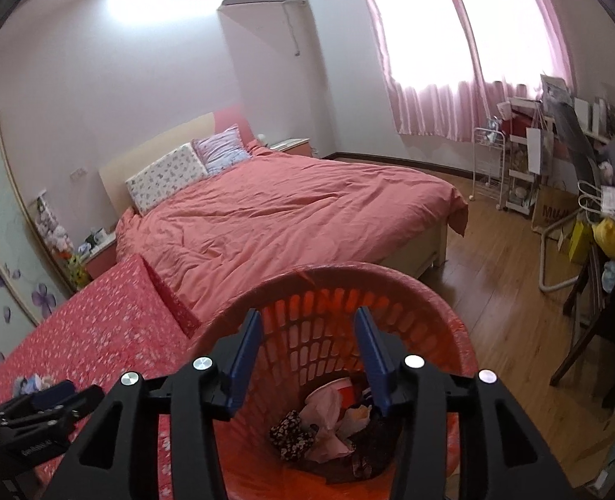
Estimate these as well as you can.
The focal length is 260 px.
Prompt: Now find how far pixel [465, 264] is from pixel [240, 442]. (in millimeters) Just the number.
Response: 1244

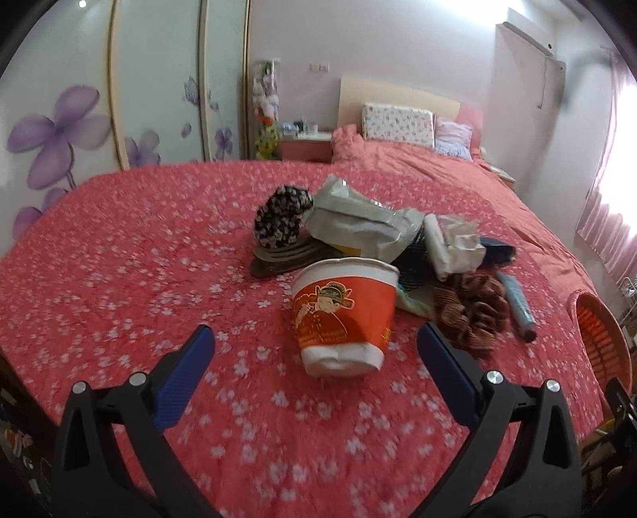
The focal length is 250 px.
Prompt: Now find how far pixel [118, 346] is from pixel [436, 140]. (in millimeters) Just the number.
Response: 2336

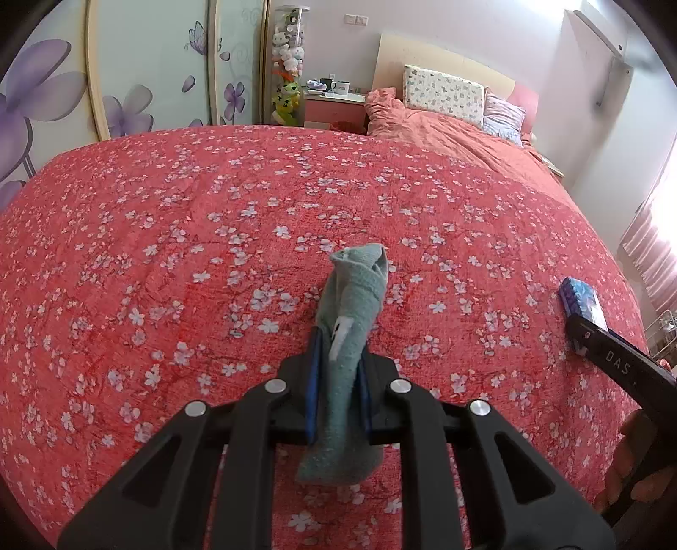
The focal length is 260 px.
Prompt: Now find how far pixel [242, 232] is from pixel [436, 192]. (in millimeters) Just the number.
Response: 191

